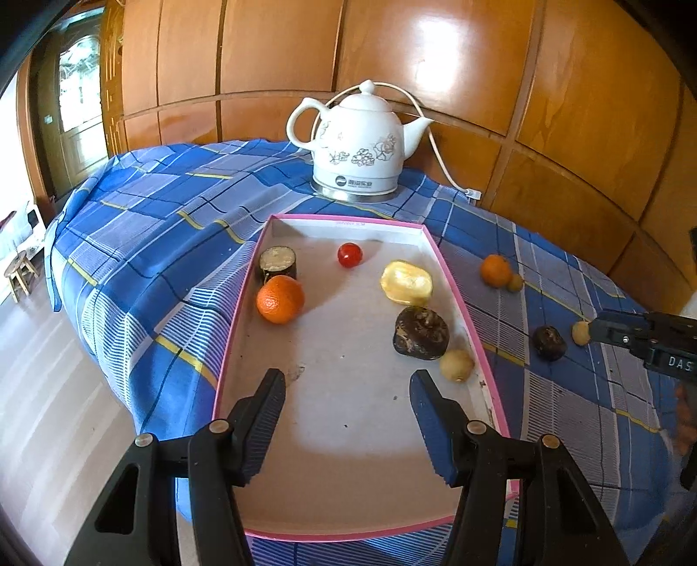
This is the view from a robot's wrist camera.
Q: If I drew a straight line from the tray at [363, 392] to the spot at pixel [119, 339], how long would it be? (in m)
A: About 0.230 metres.
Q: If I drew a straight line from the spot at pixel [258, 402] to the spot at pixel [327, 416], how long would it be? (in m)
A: About 0.097 metres.
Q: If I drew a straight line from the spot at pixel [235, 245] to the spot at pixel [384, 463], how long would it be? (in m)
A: About 0.277 metres.
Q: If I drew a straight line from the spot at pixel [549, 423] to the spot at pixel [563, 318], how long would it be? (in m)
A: About 0.185 metres.
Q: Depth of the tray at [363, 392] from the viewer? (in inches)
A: About 7.4 inches.
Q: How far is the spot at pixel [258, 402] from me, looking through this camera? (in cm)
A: About 8.8 centimetres.
